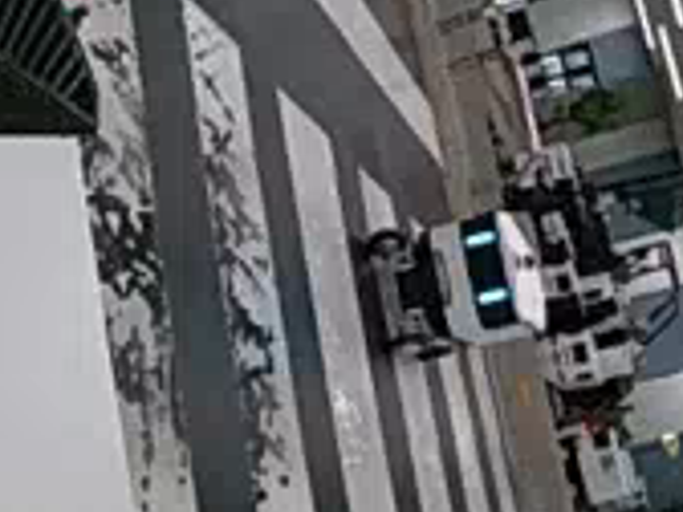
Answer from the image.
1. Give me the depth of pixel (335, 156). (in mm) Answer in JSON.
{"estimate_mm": 4157}
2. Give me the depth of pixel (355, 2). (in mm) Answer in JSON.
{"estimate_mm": 5409}
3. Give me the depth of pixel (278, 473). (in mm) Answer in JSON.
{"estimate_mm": 2660}
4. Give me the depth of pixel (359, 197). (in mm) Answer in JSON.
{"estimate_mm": 4385}
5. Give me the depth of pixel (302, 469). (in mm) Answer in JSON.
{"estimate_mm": 2824}
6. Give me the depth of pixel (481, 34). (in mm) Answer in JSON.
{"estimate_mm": 7946}
